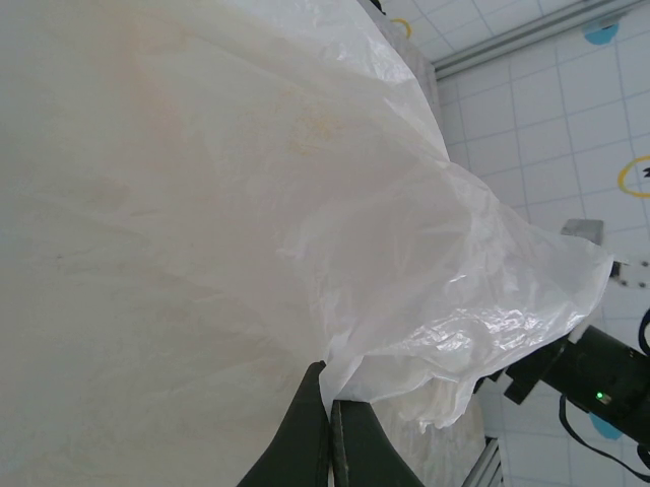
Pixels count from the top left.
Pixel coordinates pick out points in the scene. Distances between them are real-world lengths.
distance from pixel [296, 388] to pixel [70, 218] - 0.206 m.
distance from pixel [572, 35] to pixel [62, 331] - 0.841 m.
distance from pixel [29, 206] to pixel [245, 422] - 0.188 m.
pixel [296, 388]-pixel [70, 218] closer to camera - Pixel [70, 218].
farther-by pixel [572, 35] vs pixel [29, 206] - 0.488 m.
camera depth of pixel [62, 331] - 0.193 m.
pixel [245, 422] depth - 0.276 m.
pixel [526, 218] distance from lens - 0.715 m.
